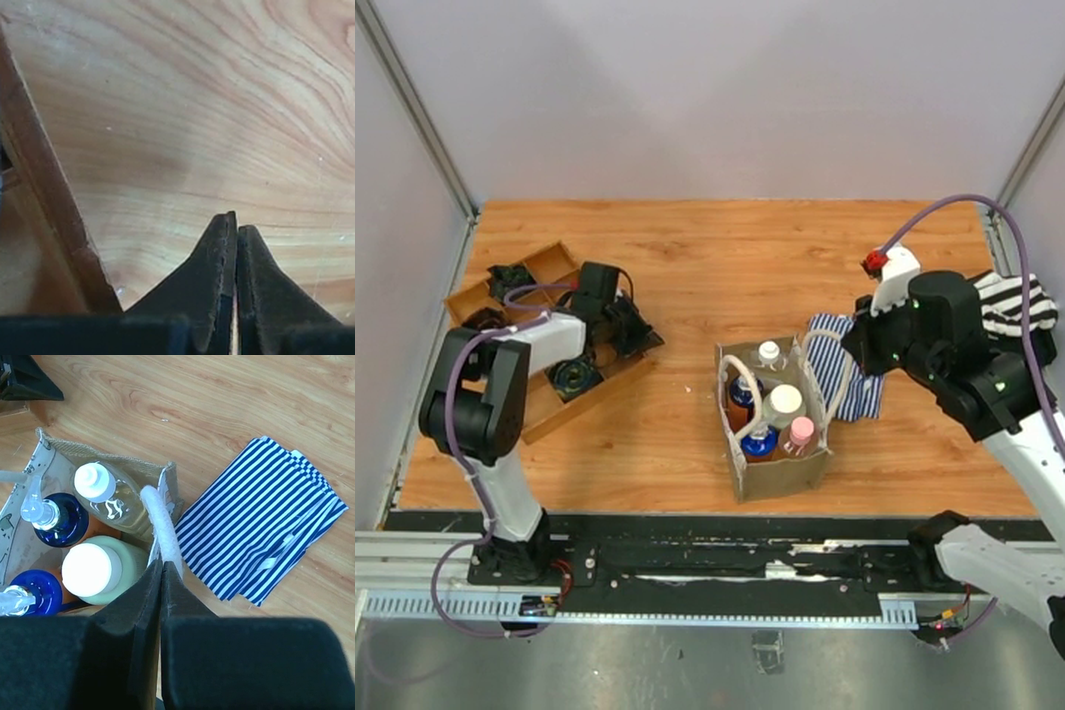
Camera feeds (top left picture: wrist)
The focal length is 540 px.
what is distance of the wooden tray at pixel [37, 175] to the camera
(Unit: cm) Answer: roughly 14cm
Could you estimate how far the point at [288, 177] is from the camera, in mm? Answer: roughly 189mm
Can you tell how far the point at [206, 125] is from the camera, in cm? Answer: roughly 16cm
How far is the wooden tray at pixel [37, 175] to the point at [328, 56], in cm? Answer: roughly 10cm
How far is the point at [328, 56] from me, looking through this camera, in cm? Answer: roughly 17cm
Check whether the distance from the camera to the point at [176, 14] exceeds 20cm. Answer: nope
